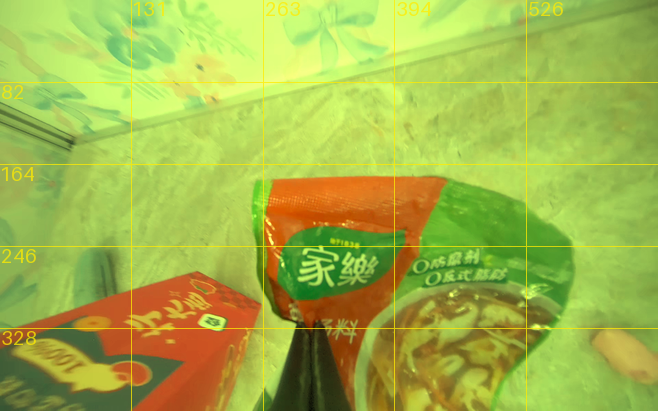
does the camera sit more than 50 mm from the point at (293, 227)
Yes
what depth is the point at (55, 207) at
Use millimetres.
Depth: 562 mm.
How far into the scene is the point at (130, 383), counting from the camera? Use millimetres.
Its depth is about 140 mm.
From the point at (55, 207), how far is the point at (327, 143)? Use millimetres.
About 683 mm.
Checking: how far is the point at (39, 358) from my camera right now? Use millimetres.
Estimated at 134 mm.
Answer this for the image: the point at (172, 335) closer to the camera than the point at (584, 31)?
Yes
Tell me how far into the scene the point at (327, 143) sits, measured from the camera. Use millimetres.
The depth is 377 mm.
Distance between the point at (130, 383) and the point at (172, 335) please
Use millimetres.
56 mm
